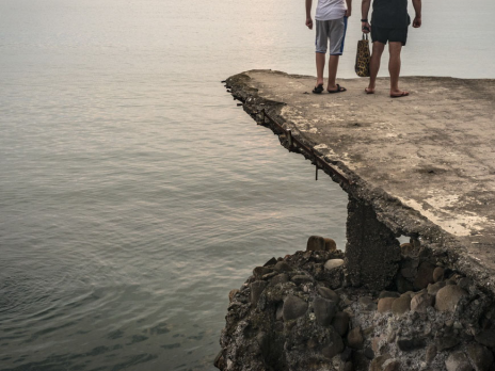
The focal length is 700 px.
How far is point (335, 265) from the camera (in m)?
8.95
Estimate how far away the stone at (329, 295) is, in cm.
781.2
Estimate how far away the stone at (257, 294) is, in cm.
837.5
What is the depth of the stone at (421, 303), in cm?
648.8
